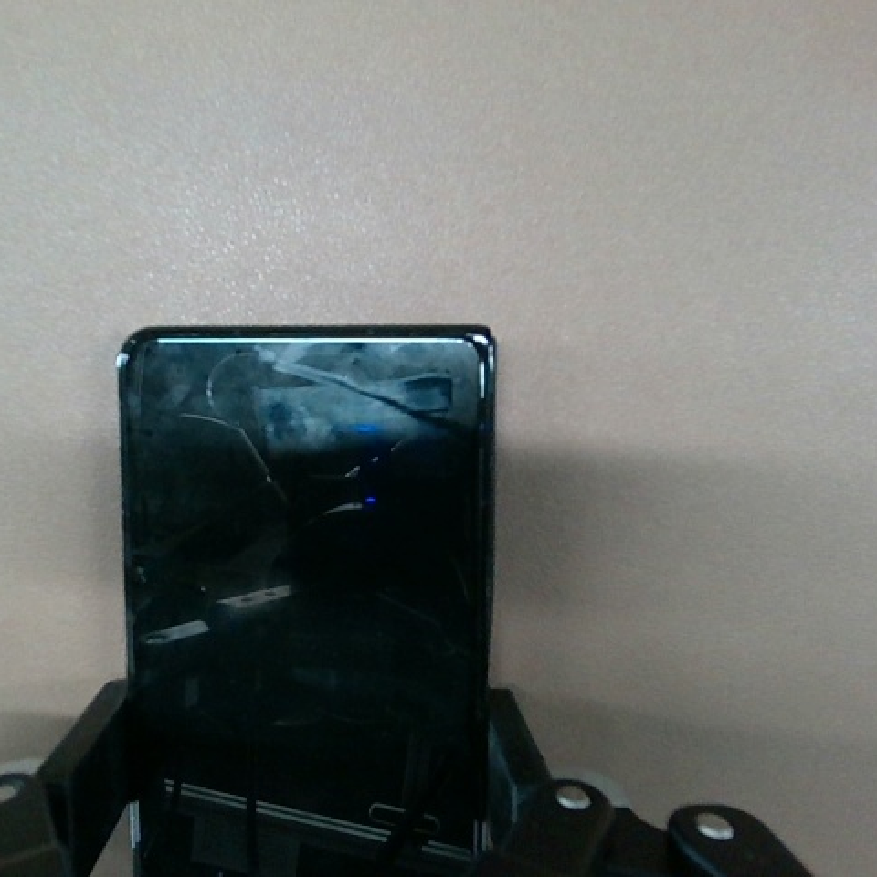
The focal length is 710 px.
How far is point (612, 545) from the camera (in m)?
0.145
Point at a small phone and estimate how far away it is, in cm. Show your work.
Position in the image: (307, 466)
Opposite edges: (127, 603), (491, 599)
Apparent size = √((491 - 127)² + (603 - 599)²) = 364 px
True size ≈ 6.9 cm
Distance = focal length · true size / apparent size = 710 · 6.9 / 364 = 13.5 cm
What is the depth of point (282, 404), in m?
0.130
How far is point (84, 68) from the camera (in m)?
0.133
